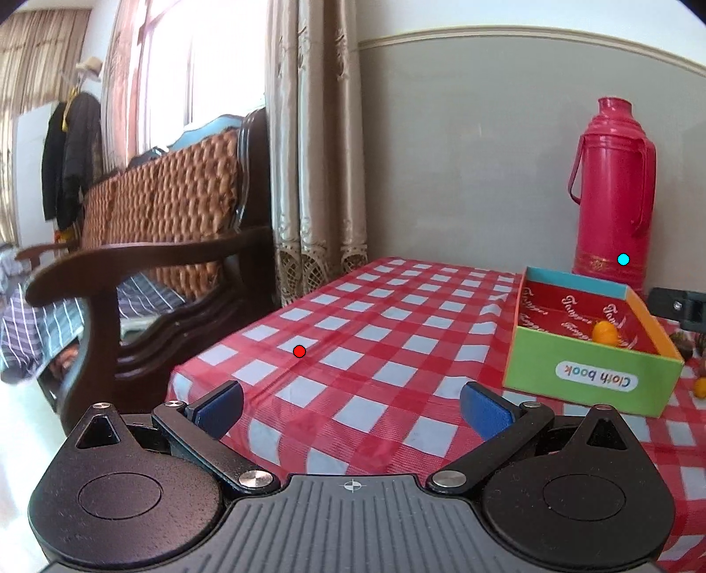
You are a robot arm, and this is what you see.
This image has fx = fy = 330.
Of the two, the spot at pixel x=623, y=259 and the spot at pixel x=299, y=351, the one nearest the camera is the spot at pixel x=299, y=351.
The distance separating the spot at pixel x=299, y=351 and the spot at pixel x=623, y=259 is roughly 0.496 m.
